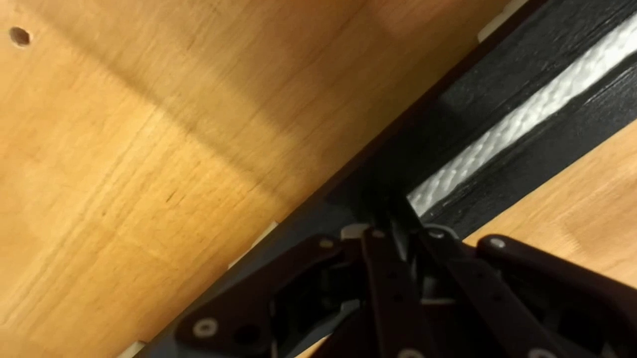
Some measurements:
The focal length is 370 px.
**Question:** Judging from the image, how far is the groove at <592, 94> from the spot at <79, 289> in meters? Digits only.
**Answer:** 0.335

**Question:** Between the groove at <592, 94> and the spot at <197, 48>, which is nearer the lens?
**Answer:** groove at <592, 94>

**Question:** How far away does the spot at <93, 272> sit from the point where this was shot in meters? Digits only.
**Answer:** 0.263

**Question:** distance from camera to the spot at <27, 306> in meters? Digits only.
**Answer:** 0.279

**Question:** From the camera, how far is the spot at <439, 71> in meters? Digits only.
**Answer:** 0.197

